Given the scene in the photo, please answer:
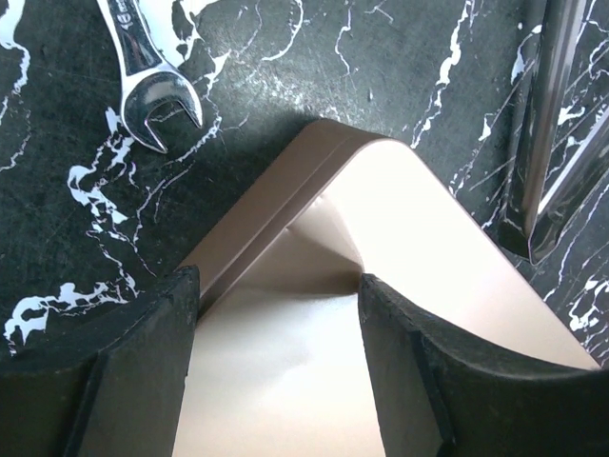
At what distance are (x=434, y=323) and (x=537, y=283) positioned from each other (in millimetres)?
211

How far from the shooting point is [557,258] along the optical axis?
0.266m

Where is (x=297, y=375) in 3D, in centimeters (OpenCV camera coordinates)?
(-0.3, 5.8, 16.1)

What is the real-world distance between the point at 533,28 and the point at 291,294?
7.10 inches

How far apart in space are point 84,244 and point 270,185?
0.298 feet

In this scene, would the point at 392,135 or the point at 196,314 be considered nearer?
the point at 196,314

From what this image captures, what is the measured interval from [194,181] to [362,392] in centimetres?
11.9

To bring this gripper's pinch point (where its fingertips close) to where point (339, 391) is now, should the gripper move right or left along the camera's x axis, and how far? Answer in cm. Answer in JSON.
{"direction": "right", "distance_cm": 2.4}

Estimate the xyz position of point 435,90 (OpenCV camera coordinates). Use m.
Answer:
(0.064, -0.067, 0.205)

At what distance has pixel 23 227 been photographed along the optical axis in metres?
0.174

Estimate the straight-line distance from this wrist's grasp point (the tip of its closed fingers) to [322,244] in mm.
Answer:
21

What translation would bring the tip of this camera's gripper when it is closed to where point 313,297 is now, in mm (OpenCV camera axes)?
(13, 6, 2)

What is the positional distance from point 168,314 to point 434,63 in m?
0.169

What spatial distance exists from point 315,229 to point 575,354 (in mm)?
147

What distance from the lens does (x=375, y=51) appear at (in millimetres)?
190

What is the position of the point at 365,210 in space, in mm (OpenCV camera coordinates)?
(21, -6, 143)

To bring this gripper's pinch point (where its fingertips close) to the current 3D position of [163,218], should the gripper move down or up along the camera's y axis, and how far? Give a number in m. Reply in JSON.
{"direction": "up", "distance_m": 0.024}

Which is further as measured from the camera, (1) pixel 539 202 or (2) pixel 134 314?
(1) pixel 539 202

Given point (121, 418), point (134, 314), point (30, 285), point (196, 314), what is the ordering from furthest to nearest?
point (30, 285) → point (196, 314) → point (134, 314) → point (121, 418)

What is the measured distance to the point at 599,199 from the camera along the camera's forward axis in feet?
0.851

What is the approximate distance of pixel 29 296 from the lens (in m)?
0.185

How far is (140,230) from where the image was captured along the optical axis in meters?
0.189

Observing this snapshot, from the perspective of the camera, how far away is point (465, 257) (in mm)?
162

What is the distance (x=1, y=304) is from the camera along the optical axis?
183mm

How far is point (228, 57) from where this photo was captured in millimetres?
174

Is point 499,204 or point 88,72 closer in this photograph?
point 88,72

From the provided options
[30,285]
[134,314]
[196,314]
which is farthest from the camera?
[30,285]
